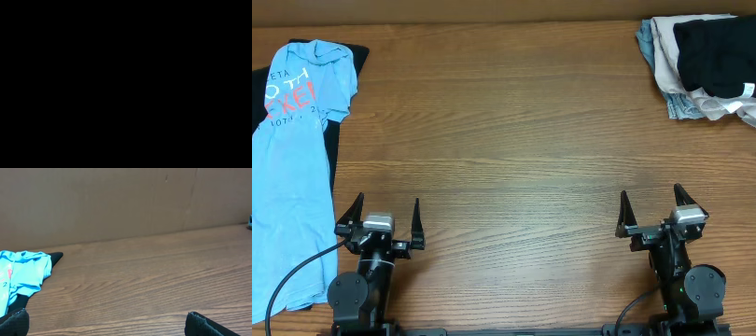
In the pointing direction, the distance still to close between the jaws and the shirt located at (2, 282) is 25 cm.
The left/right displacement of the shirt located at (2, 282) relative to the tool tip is 25 cm left.
